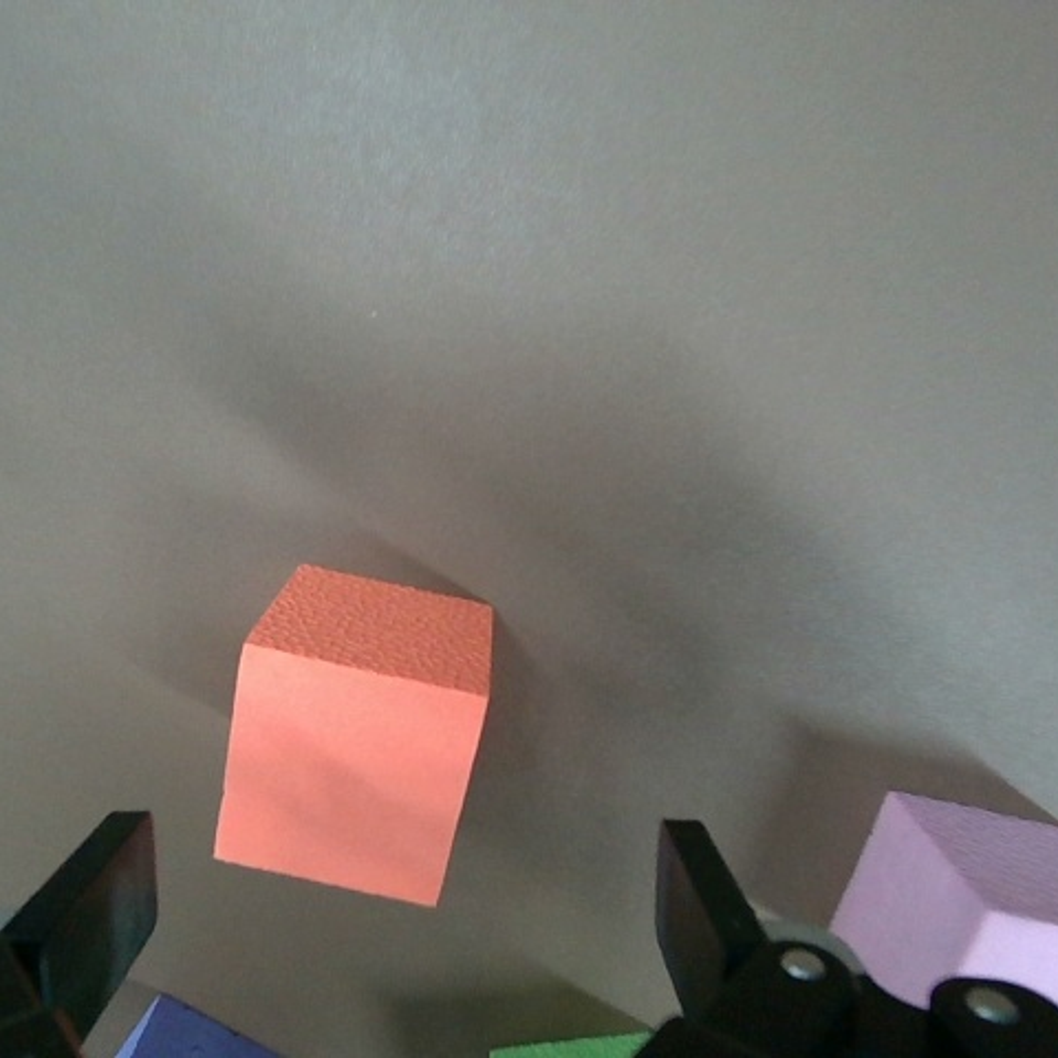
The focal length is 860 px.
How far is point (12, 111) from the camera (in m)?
0.228
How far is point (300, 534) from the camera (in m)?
0.258
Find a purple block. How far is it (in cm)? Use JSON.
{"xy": [168, 1026], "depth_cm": 30.1}
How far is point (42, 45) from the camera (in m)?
0.224
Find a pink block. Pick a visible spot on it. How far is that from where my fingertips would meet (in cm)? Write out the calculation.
Where the fingertips would meet: at (407, 861), depth ≈ 16.4 cm
Pink block: at (362, 673), depth ≈ 20.7 cm
Ahead = object depth - fingertip depth = 20.7 - 16.4 = 4.3 cm
Right of the fingertips ≈ -1.3 cm
Down from the fingertips ≈ -3.0 cm
Total distance = √(ahead² + right² + down²) = √(4.3² + (-1.3)² + (-3.0)²) = 5.4 cm
